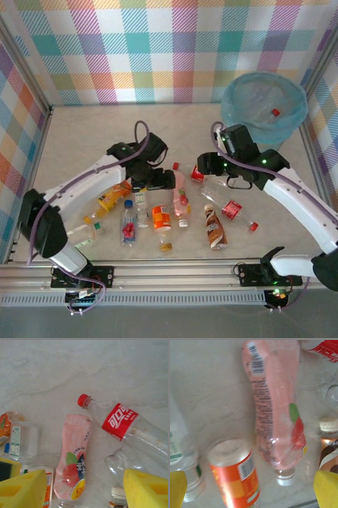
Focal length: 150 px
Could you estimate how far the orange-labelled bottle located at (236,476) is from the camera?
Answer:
17.5 cm
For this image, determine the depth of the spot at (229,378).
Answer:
20.1 cm
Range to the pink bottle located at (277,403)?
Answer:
16.5 cm
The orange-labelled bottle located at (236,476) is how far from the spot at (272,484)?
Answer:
12.5 cm
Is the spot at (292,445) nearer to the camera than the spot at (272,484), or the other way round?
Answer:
the spot at (292,445)
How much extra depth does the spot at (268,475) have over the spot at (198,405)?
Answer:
6.8 cm
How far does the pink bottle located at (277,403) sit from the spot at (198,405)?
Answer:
10.7 cm
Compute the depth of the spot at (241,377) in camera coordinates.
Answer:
20.6 cm
